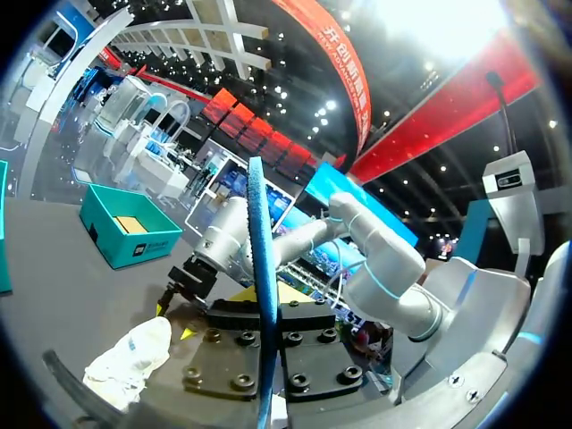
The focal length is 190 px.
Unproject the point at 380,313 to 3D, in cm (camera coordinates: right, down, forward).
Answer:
(21.2, 20.9, 31.7)

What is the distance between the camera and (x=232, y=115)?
6.33 metres

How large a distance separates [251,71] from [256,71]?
0.24 m

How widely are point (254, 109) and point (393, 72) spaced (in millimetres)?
5285

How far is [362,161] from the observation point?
226.15 inches

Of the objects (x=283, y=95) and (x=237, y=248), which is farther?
(x=283, y=95)

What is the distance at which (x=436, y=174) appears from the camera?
4448mm

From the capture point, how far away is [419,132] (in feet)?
11.49

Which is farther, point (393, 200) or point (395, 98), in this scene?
point (393, 200)

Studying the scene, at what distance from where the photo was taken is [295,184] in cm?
659.5

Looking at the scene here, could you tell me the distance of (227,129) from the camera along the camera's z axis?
20.677 ft

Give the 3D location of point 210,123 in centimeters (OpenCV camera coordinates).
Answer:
(-255.4, -333.3, 612.6)

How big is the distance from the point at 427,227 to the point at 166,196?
9672 millimetres

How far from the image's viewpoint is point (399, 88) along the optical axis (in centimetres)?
325.0

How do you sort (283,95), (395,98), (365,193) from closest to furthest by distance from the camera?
1. (365,193)
2. (395,98)
3. (283,95)

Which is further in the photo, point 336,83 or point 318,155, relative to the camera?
point 318,155

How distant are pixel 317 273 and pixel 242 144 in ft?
17.94

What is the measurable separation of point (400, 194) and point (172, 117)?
8839mm

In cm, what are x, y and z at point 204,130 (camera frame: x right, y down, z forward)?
(-276.8, -308.3, 610.2)

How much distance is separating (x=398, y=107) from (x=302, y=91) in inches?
113.63

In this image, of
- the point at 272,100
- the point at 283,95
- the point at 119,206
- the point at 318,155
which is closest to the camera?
the point at 119,206

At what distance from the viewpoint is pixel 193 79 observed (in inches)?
243.37

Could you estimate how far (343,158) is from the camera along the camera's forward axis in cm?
631.4
